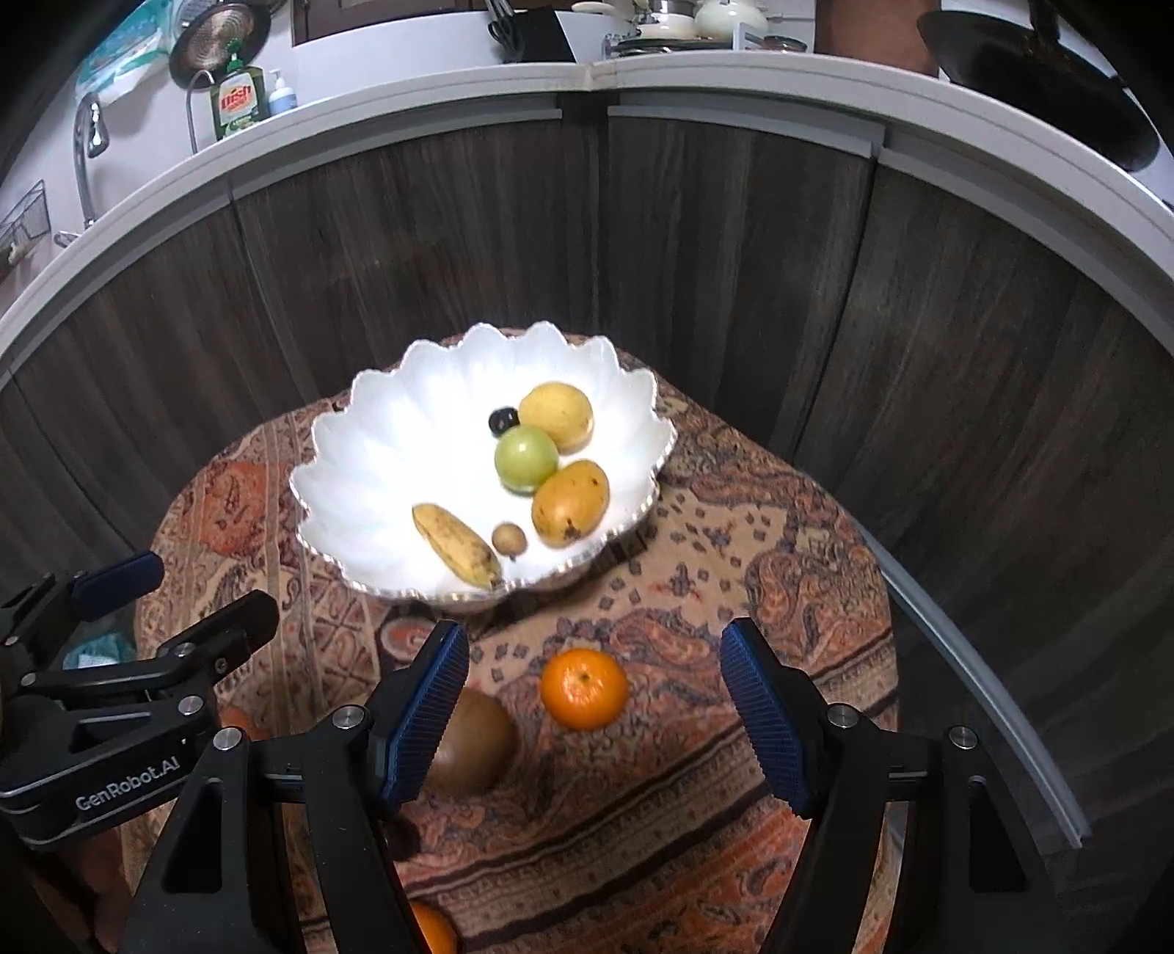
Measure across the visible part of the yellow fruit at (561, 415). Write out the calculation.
True size ~ 6.0 cm
Edges: (530, 391), (590, 437)
Apparent size = sqrt((590 - 530)**2 + (437 - 391)**2) = 76 px
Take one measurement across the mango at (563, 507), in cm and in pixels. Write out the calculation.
True size ~ 5.7 cm
Edges: (532, 523), (608, 485)
Apparent size = sqrt((608 - 532)**2 + (523 - 485)**2) = 85 px
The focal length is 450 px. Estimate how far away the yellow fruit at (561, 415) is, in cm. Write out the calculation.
Depth = focal length * true size / apparent size = 450 * 6.0 / 76 = 35.5 cm
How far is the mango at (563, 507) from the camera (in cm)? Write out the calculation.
Depth = focal length * true size / apparent size = 450 * 5.7 / 85 = 30.2 cm
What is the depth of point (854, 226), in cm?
24.9
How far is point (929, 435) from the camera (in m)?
0.279
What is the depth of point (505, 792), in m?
0.213
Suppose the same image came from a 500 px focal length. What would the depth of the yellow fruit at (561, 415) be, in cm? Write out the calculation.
Depth = focal length * true size / apparent size = 500 * 6.0 / 76 = 39.5 cm
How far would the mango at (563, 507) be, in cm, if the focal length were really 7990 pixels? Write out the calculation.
Depth = focal length * true size / apparent size = 7990 * 5.7 / 85 = 535.8 cm
